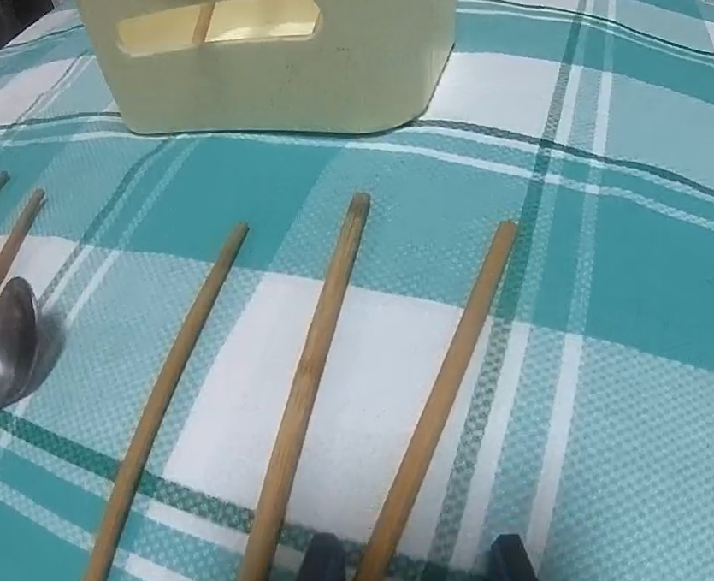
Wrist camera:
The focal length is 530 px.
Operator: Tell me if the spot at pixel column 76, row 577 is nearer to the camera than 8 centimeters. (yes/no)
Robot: No.
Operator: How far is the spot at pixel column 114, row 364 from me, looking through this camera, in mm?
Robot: 160 millimeters.
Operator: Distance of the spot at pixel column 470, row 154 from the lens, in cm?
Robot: 20 centimeters.
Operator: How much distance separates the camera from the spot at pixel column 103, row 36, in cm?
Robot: 20 centimeters.
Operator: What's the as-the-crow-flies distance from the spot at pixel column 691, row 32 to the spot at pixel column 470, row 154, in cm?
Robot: 25 centimeters.
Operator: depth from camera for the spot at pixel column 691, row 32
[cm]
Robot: 29 centimeters.
